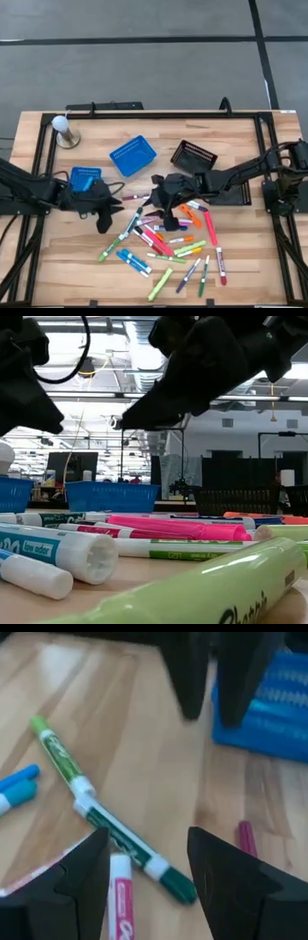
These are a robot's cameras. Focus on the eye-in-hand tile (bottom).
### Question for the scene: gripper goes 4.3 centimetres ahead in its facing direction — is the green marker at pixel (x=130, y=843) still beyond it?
Yes

